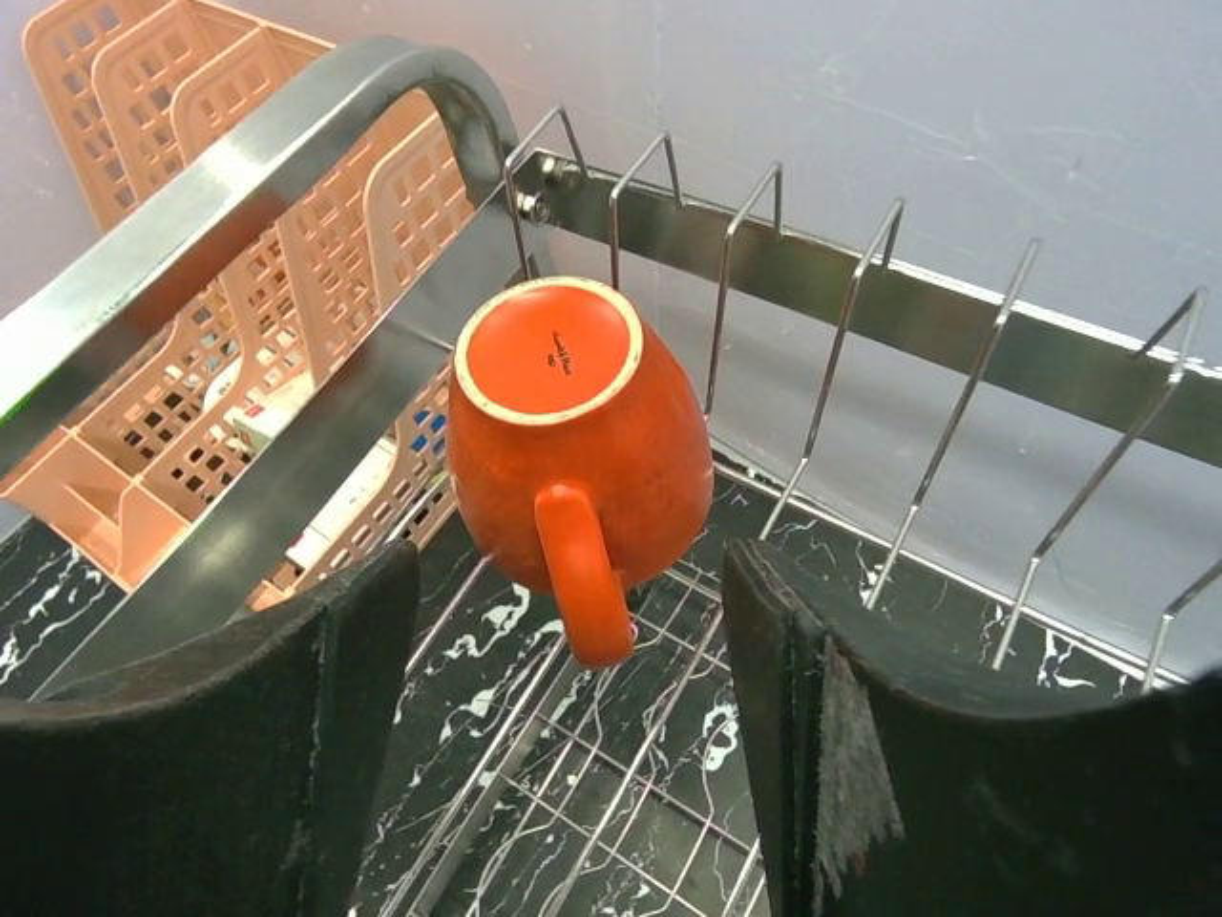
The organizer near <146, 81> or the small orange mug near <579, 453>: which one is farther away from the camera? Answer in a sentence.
I think the organizer.
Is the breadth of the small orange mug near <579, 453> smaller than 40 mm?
no
